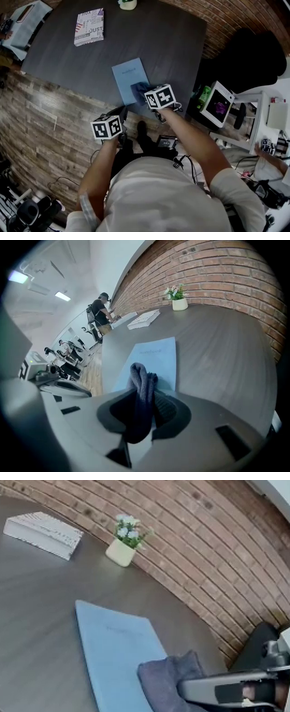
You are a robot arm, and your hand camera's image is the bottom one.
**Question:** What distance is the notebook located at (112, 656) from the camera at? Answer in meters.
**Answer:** ~0.192 m

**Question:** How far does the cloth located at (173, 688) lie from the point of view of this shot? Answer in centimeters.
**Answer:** ~16.2 cm

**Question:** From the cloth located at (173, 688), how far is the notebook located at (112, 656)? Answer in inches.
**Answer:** ~3.4 in

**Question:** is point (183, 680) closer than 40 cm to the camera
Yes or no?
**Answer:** Yes

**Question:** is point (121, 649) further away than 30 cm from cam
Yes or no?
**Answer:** No

